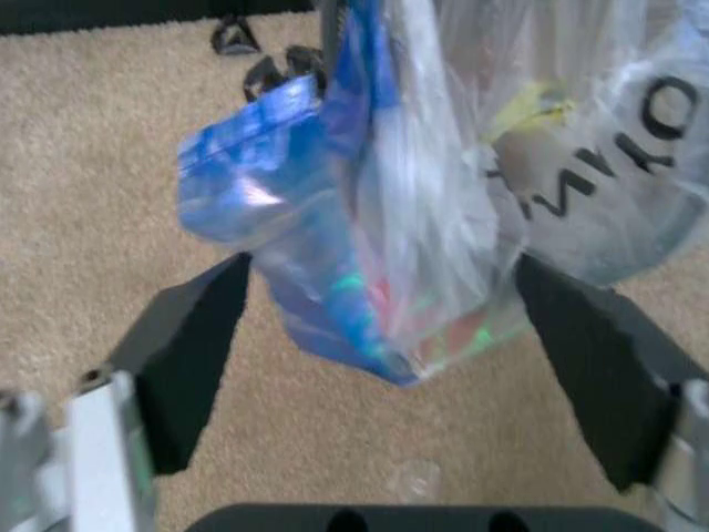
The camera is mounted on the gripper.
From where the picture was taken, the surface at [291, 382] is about 39.3 cm away.
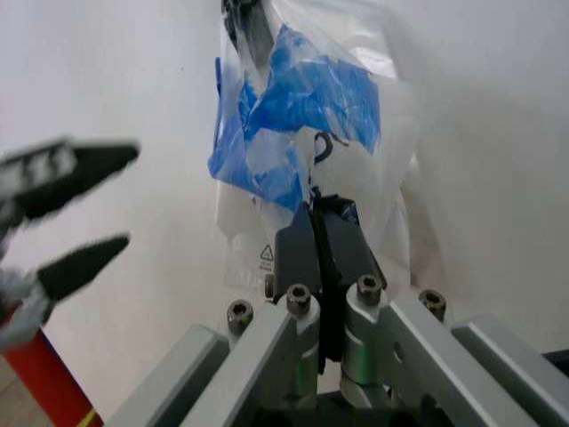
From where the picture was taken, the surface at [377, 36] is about 31.4 cm away.
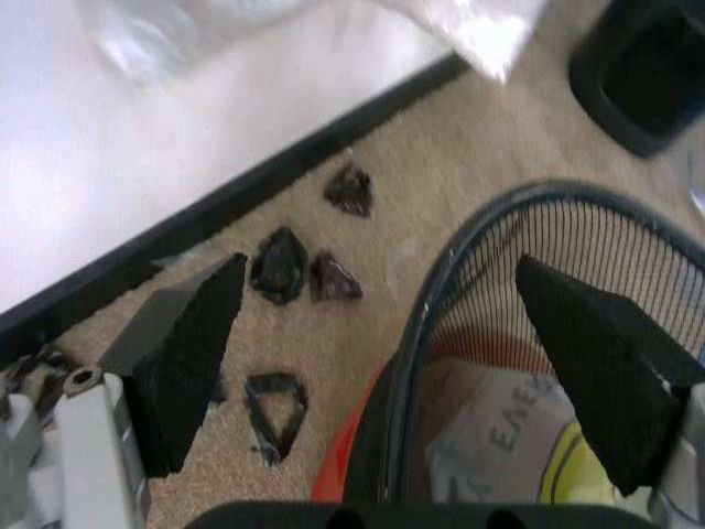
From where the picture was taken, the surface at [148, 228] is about 31.5 cm away.
